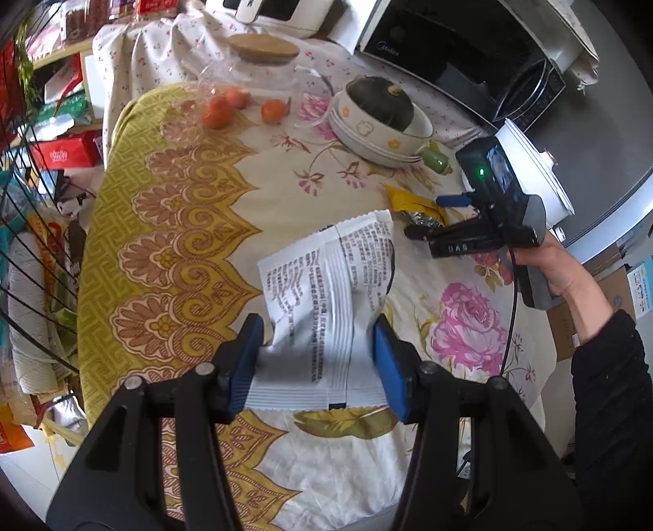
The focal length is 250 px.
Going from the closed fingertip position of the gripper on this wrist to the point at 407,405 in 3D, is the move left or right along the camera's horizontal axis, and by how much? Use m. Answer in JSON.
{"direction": "right", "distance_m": 0.027}

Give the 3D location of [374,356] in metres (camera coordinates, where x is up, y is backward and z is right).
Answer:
(-0.045, -0.106, 0.027)

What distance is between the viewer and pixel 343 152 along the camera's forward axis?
33.7cm

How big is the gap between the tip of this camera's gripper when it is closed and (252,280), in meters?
0.098

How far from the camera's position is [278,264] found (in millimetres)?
113

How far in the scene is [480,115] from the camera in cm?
37.8

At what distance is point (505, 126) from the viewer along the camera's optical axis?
0.321 meters

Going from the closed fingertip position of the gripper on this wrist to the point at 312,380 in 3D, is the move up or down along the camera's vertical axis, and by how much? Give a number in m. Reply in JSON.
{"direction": "down", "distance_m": 0.021}

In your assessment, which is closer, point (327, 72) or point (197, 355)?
point (197, 355)

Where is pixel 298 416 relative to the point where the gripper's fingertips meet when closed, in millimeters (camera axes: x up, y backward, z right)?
(-92, -41, -13)

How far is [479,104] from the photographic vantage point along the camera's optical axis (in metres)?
0.365

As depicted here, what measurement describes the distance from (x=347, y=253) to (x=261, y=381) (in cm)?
7.2

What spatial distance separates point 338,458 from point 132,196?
0.310 m

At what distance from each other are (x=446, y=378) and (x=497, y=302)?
0.356 metres

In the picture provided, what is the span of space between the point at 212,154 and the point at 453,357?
369mm

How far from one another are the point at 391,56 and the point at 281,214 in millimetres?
320

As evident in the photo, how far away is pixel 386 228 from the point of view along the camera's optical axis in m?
0.118

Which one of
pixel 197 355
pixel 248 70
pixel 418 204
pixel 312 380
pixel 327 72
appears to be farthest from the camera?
pixel 327 72

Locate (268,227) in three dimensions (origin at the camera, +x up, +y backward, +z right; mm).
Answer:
(29, -239, -46)

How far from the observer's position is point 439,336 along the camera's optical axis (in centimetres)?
25.4

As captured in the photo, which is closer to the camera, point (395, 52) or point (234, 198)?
point (234, 198)

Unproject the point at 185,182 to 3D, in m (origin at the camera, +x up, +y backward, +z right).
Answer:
(0.078, -0.227, -0.135)

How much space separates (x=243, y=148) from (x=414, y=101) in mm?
349

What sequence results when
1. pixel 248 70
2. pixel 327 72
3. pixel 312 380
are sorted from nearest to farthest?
pixel 312 380 < pixel 248 70 < pixel 327 72

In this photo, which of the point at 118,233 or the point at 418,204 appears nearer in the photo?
the point at 118,233

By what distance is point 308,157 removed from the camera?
1.005 ft

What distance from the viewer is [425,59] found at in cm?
29.2
